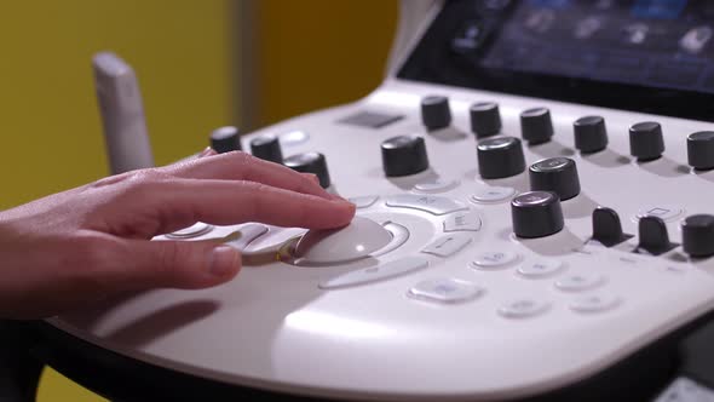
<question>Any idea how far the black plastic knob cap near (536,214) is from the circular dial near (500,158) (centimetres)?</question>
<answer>9.7</answer>
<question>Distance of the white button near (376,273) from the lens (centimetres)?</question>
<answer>72.8</answer>
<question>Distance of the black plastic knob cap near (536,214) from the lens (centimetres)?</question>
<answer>74.2</answer>
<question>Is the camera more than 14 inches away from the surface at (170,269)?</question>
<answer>Yes</answer>
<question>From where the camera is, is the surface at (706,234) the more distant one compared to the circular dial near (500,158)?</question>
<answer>No</answer>
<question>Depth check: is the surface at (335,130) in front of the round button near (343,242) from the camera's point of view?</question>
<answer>No</answer>
